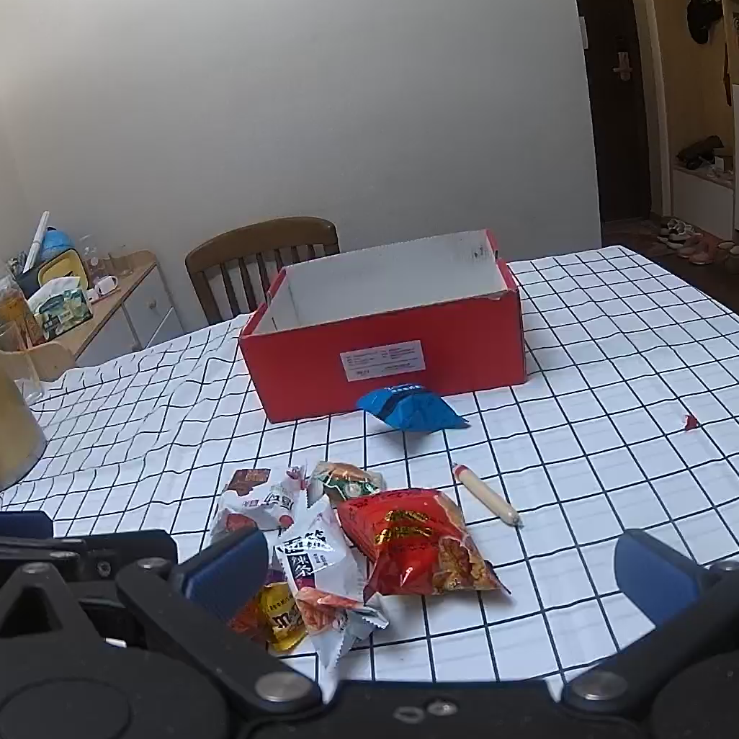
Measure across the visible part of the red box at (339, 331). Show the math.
True span ~ 26.9 cm
Edges: (240, 348), (519, 303)
Span in the image = sqrt((519 - 240)**2 + (348 - 303)**2) = 283 px
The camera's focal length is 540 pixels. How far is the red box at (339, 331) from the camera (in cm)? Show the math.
Distance from the camera = focal length * true span / span in the image = 540 * 26.9 / 283 = 51.3 cm
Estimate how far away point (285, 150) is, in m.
1.210
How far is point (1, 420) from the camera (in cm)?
52.0
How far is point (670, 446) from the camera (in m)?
0.424
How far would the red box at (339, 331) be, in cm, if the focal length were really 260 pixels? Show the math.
Distance from the camera = focal length * true span / span in the image = 260 * 26.9 / 283 = 24.7 cm
